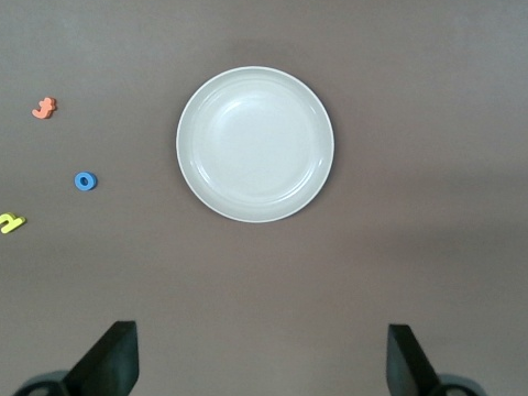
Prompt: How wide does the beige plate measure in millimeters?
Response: 200 millimetres

